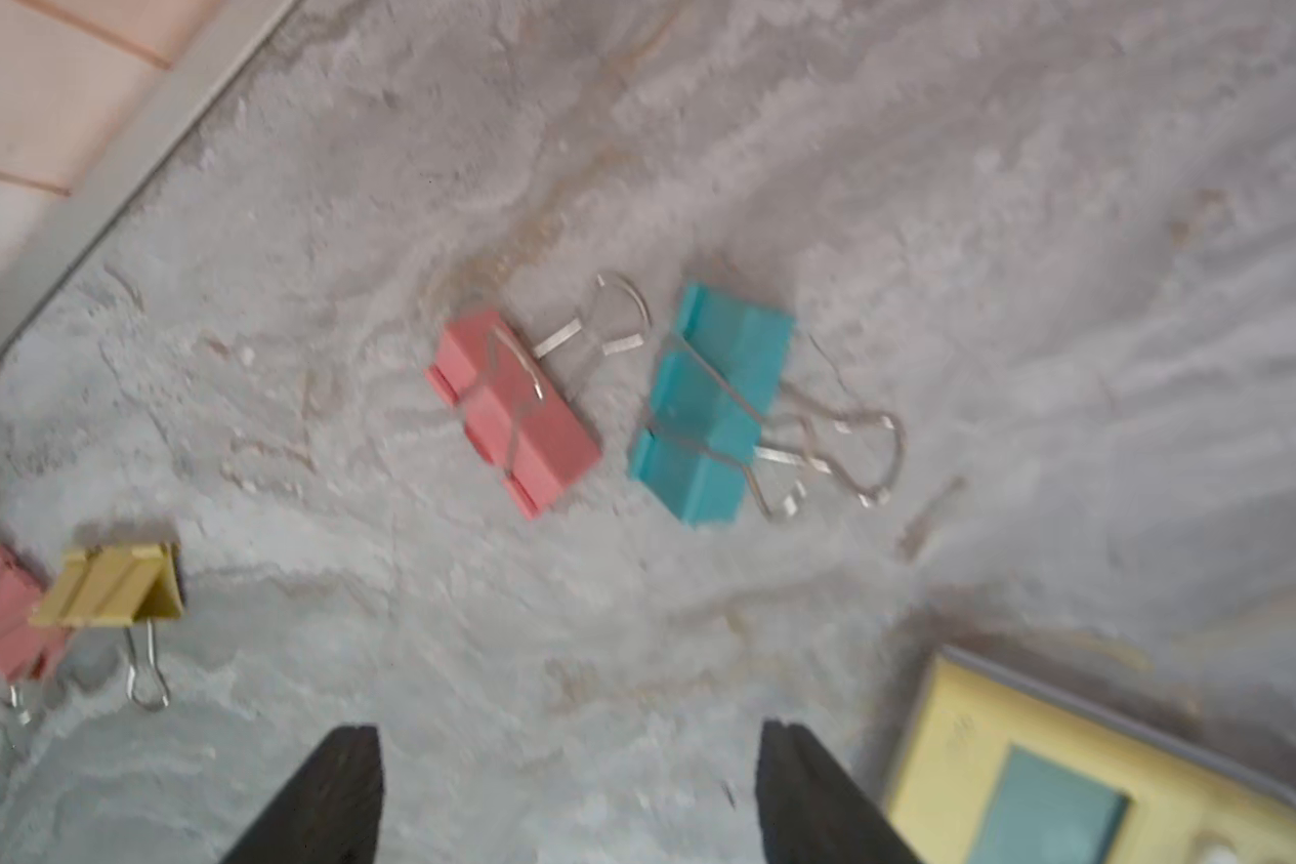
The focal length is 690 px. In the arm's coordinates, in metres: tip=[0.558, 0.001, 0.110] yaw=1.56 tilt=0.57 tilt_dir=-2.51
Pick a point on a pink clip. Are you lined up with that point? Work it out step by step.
Pink clip: at (521, 425)
Where the gripper would land: (707, 569)
Error right in the picture ~ -0.045 m
Error up in the picture ~ 0.035 m
Picture right, in the arm's axes = (cos(yaw), sin(yaw)) = (cos(1.56), sin(1.56)) = (0.011, 1.000)
Picture up, in the arm's axes = (-sin(yaw), cos(yaw)) = (-1.000, 0.011)
Move = error right * picture right + error up * picture up = -0.045 * (0.011, 1.000) + 0.035 * (-1.000, 0.011) = (-0.035, -0.045) m
New position = tip + move = (0.558, 0.001) + (-0.035, -0.045) = (0.523, -0.044) m
Length of the move = sqrt((-0.035)**2 + (-0.045)**2) = 0.057 m
Lined up (within 0.02 m)? 0.057 >= 0.02, so no
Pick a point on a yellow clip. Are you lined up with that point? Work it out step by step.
Yellow clip: at (118, 584)
Where the gripper would land: (707, 569)
Error right in the picture ~ -0.197 m
Error up in the picture ~ -0.021 m
Picture right, in the arm's axes = (cos(yaw), sin(yaw)) = (cos(1.56), sin(1.56)) = (0.011, 1.000)
Picture up, in the arm's axes = (-sin(yaw), cos(yaw)) = (-1.000, 0.011)
Move = error right * picture right + error up * picture up = -0.197 * (0.011, 1.000) + (-0.021) * (-1.000, 0.011) = (0.019, -0.197) m
New position = tip + move = (0.558, 0.001) + (0.019, -0.197) = (0.577, -0.196) m
Length of the move = sqrt(0.019**2 + (-0.197)**2) = 0.198 m
Lined up (within 0.02 m)? 0.198 >= 0.02, so no
